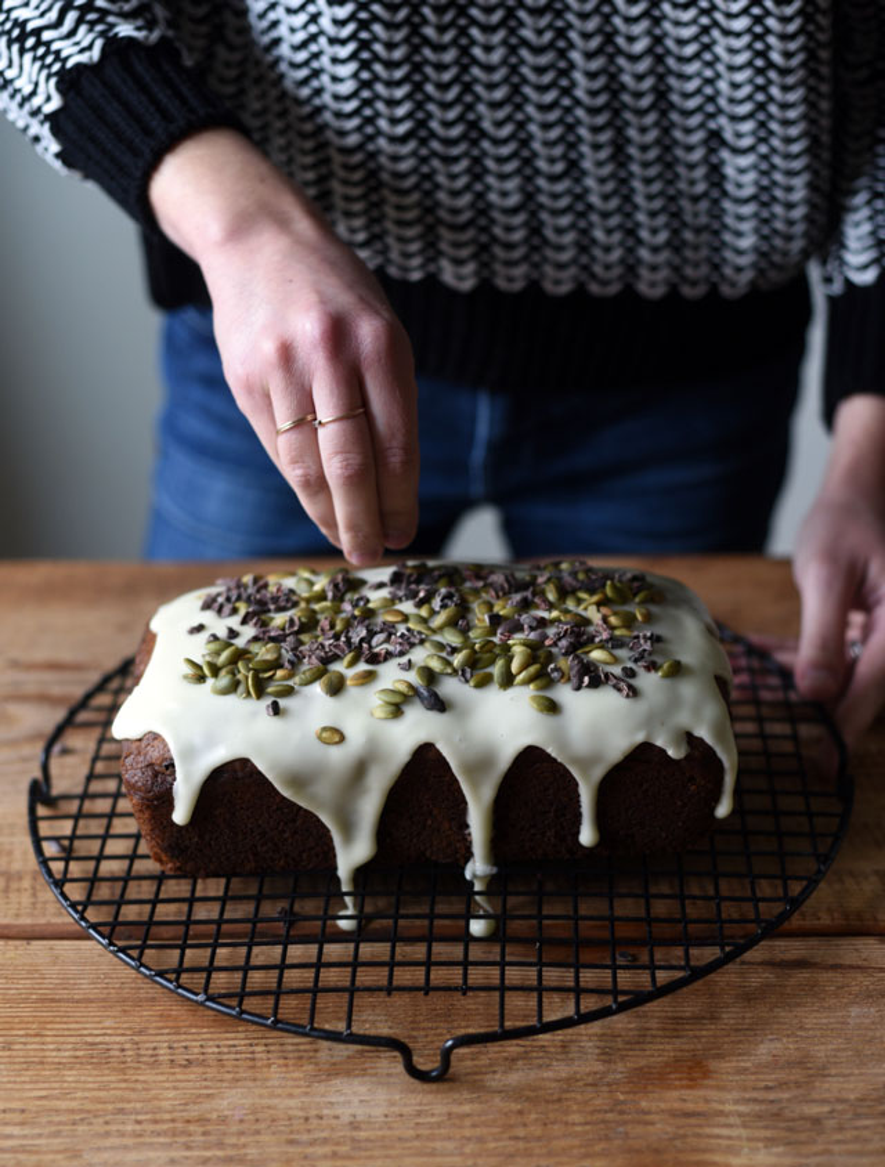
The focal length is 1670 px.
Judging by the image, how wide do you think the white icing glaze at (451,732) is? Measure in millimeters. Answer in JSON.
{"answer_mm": 149}

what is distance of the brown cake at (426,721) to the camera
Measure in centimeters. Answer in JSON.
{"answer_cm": 66.5}

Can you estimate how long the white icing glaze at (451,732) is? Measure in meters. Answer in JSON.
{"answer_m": 0.244}

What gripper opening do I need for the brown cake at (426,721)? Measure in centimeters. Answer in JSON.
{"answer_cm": 11.9}

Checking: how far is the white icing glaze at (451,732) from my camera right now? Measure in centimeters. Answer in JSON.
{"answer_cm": 66.5}

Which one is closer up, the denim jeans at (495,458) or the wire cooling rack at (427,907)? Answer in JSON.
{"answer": "wire cooling rack"}

